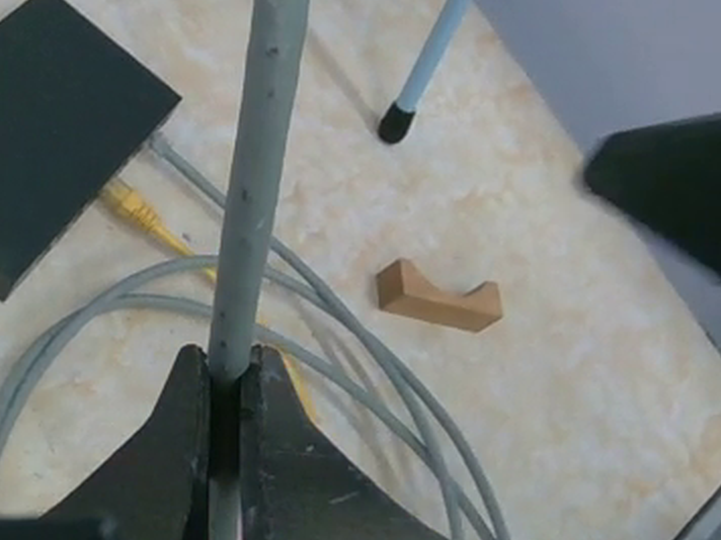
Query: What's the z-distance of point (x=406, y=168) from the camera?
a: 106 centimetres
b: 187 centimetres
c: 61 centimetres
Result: c: 61 centimetres
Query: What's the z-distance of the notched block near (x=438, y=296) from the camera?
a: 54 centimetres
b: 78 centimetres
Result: a: 54 centimetres
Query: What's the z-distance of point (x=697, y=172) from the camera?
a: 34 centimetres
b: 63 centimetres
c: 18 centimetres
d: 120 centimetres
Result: c: 18 centimetres
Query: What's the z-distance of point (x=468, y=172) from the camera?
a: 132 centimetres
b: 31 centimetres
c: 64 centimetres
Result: c: 64 centimetres
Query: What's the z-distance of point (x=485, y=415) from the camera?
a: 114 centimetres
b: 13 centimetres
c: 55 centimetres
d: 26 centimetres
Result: c: 55 centimetres
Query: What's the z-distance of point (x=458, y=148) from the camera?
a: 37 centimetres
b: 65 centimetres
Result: b: 65 centimetres
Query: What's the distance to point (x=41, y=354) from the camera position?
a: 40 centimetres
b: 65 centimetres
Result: a: 40 centimetres
